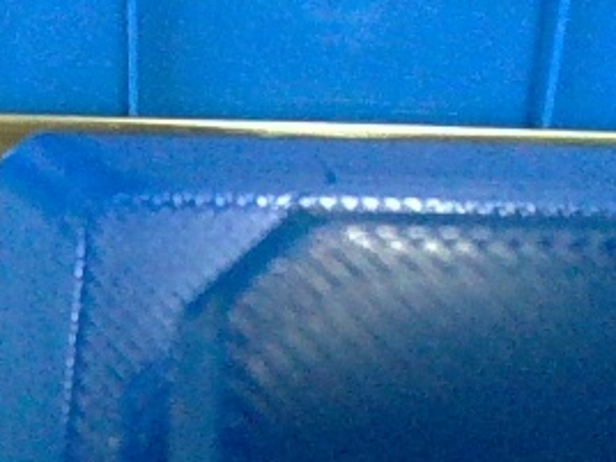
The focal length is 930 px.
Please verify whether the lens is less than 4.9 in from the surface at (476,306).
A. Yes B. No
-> A
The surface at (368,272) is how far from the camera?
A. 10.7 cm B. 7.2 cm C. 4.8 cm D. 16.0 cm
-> B
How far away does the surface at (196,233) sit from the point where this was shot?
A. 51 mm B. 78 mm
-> B
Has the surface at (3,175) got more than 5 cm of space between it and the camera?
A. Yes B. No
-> A
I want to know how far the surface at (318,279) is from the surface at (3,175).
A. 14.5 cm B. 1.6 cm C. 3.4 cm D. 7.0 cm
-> C
